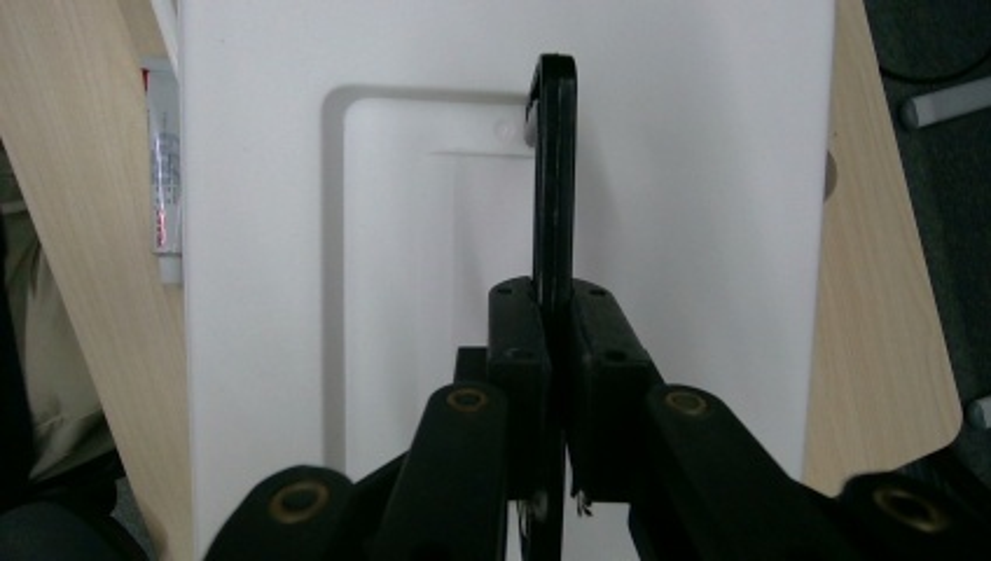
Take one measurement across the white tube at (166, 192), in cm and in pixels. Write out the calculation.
Physical size: about 13.7 cm
Edges: (160, 58), (171, 283)
Size in pixels = sqrt((171 - 160)^2 + (283 - 58)^2) = 225 px
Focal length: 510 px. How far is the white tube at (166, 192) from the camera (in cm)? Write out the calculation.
Distance = focal length * physical size / size in pixels = 510 * 13.7 / 225 = 31.1 cm
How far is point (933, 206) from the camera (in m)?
1.180
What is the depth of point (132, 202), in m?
0.307
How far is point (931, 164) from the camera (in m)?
1.176
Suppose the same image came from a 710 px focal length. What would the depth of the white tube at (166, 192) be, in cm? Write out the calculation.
Distance = focal length * physical size / size in pixels = 710 * 13.7 / 225 = 43.2 cm
